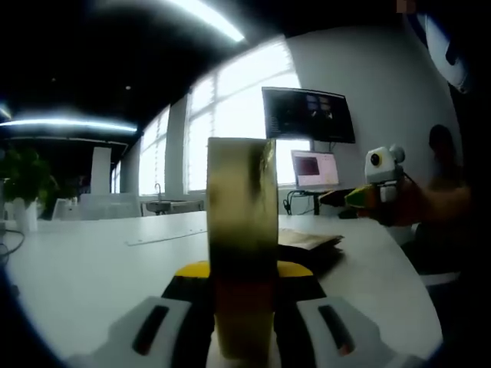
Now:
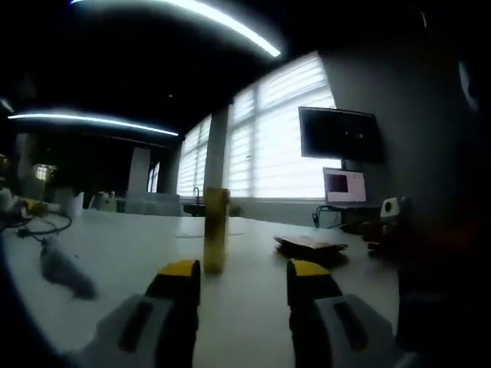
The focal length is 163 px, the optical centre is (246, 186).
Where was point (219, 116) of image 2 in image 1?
[176, 107]
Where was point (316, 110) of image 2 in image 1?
[281, 90]
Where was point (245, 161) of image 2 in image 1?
[205, 151]
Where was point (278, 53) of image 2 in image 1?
[242, 37]
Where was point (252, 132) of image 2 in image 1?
[213, 119]
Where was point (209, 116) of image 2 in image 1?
[167, 108]
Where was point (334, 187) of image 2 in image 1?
[305, 170]
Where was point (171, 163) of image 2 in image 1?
[131, 161]
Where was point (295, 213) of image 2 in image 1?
hidden
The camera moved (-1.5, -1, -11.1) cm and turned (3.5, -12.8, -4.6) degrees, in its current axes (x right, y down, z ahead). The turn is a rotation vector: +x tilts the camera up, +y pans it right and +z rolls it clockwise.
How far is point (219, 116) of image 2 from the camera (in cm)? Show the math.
Match in image 1: (176, 107)
Lens distortion: too large to triangulate
Estimated depth ≈ 342.2 cm
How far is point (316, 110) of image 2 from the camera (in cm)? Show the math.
Match in image 1: (281, 90)
Lens distortion: too large to triangulate
Estimated depth ≈ 102.9 cm
